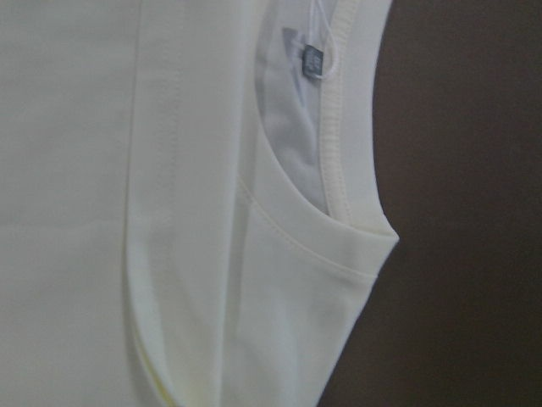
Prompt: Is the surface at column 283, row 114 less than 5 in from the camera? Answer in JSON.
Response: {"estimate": false}

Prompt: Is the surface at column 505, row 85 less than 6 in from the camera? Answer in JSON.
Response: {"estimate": false}

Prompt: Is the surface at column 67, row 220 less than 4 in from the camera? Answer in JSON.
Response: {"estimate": false}

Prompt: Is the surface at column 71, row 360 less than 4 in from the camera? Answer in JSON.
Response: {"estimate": false}

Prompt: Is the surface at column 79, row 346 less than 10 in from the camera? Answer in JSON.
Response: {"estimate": true}

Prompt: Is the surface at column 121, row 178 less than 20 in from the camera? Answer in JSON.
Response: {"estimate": true}

